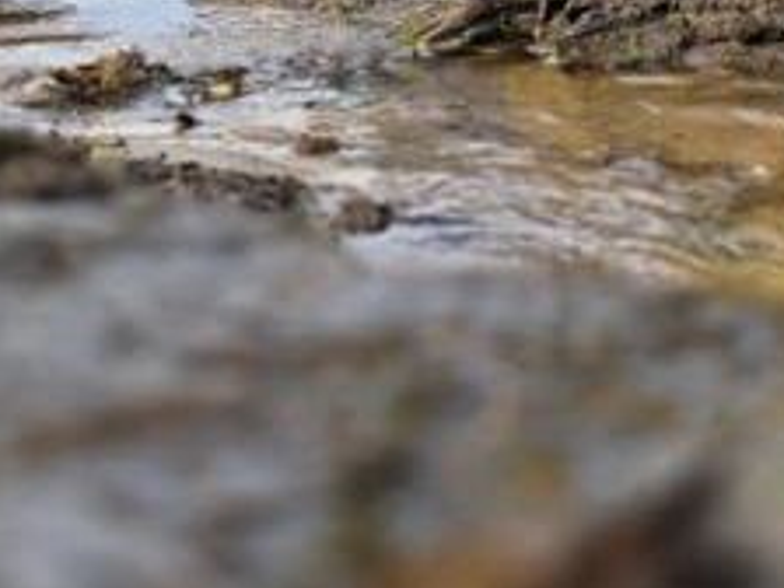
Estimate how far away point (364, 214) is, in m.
3.162
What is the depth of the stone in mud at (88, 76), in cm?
419.5
